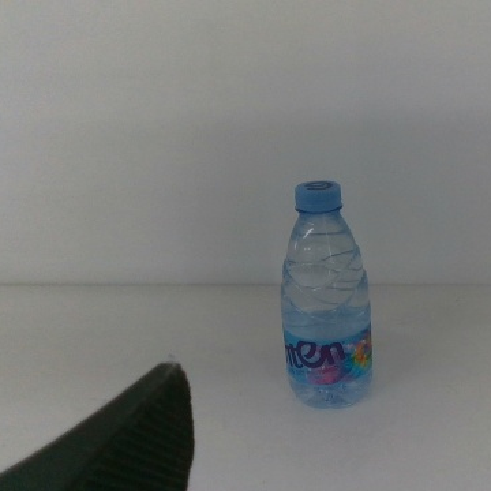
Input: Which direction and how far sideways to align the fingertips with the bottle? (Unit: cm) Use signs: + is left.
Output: 2.2
